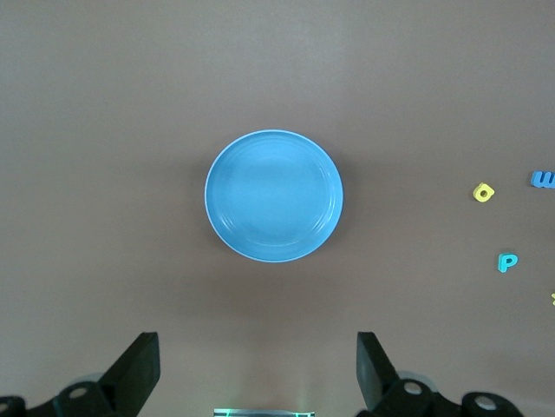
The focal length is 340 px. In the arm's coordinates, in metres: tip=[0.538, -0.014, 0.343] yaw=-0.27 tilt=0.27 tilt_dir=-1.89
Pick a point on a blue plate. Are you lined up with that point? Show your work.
Blue plate: pixel (274, 190)
Where the gripper would land: (275, 171)
Offset right in the image ≈ -0.002 m
Offset up in the image ≈ -0.027 m
Image right, in the arm's axes = (cos(yaw), sin(yaw)) = (cos(-0.27), sin(-0.27)) = (0.964, -0.267)
Image up, in the arm's axes = (-sin(yaw), cos(yaw)) = (0.267, 0.964)
Move = offset right × image right + offset up × image up = -0.002 × (0.964, -0.267) + (-0.027) × (0.267, 0.964) = (-0.009, -0.025) m
New position = tip + move = (0.538, -0.014) + (-0.009, -0.025) = (0.529, -0.039) m
Distance to move = √((-0.009)² + (-0.025)²) = 0.027 m
Lined up (within 0.02 m)? 0.027 ≥ 0.02, so no
